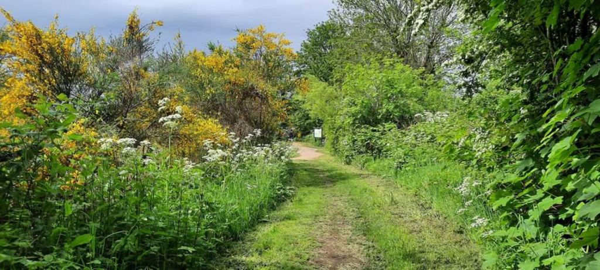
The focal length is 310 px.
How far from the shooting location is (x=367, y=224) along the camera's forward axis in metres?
4.89

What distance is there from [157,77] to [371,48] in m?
12.4

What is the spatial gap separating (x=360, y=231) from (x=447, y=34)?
7.98m

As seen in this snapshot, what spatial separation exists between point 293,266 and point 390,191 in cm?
428

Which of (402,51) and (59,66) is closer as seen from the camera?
(59,66)

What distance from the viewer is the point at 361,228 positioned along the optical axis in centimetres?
476

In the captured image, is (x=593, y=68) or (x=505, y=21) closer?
(x=593, y=68)

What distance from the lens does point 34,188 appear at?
2268 millimetres

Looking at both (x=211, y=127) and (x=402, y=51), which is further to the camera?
(x=402, y=51)

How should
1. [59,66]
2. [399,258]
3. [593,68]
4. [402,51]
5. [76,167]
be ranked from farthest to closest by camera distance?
[402,51], [59,66], [399,258], [76,167], [593,68]

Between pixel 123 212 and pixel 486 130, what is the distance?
370 centimetres

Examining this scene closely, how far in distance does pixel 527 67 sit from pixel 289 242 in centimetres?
338

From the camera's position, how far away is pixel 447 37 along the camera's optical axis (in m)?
15.1

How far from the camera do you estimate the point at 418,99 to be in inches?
480

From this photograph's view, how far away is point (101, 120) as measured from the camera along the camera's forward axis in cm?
583

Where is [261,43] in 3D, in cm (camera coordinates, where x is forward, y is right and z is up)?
(1073, -132, 316)

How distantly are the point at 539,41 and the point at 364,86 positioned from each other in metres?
9.42

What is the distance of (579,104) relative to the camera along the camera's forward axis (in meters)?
2.21

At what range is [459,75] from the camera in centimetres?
430

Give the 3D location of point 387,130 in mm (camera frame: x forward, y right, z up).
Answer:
(10523, 2950, 138)

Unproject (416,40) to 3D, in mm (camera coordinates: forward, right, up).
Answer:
(15594, 5834, 4708)

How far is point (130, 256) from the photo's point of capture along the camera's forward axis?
103 inches

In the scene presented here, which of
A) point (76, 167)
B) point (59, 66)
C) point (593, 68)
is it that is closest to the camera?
point (593, 68)
